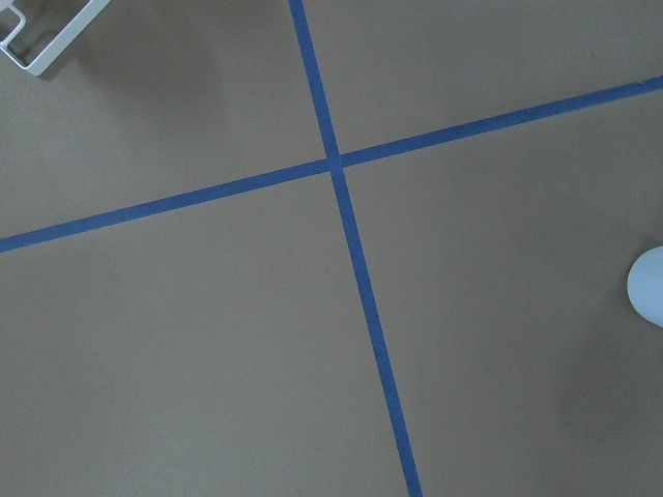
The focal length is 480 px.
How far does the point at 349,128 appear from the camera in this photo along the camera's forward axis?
14.25 inches

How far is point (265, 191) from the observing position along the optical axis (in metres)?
0.364

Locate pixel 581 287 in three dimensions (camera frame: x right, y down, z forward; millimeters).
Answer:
(186, 27, 359)

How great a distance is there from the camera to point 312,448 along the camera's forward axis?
365 mm

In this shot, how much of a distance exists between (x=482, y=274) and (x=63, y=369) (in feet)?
1.074

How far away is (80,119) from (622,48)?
16.18 inches

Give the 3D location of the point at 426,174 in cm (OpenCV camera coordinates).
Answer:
(7.0, -5.8, 36.1)

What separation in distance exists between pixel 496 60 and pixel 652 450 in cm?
31.5

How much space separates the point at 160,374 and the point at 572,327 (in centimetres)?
31.3

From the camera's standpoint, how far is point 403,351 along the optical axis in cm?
36.3

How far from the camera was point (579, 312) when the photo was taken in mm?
359

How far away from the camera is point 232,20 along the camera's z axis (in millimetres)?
363

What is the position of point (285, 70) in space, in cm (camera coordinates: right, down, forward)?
(-3.5, -13.6, 36.3)

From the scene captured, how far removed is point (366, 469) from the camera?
364mm

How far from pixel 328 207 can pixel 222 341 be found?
0.426 feet

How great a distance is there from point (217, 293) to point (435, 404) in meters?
0.185

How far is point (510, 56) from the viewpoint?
35.8cm

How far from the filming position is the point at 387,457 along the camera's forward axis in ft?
1.193
